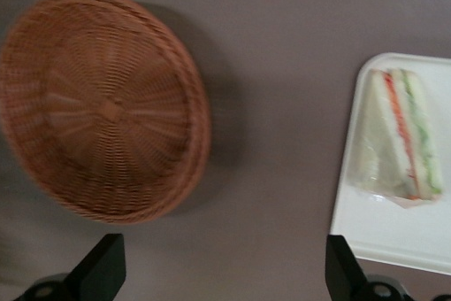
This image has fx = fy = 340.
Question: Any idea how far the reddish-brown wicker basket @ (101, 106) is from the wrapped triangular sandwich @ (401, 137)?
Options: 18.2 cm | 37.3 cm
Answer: 37.3 cm

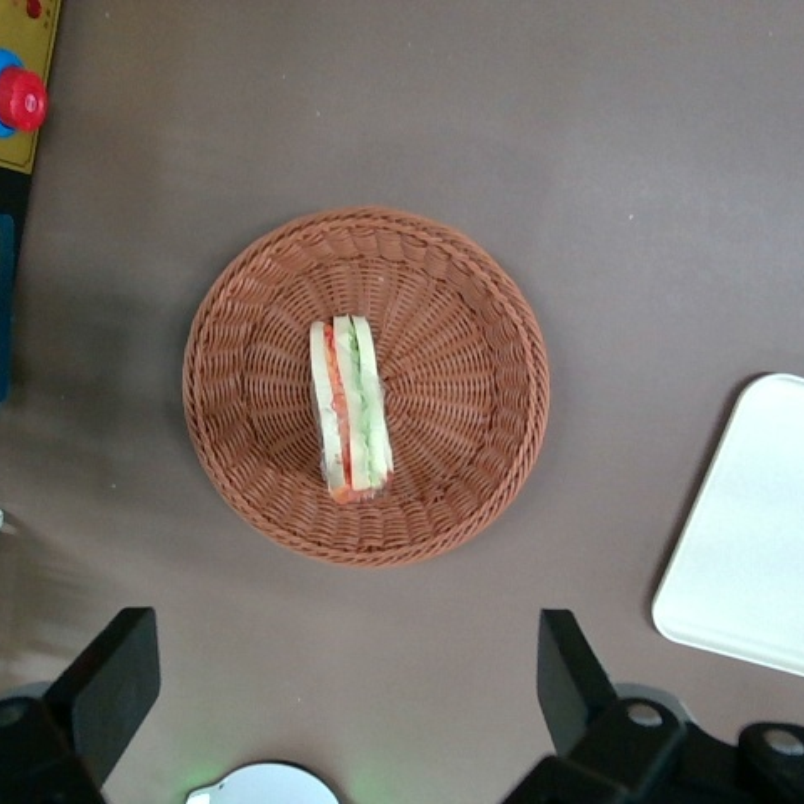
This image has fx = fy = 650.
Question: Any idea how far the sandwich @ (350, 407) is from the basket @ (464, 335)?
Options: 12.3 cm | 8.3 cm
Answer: 12.3 cm

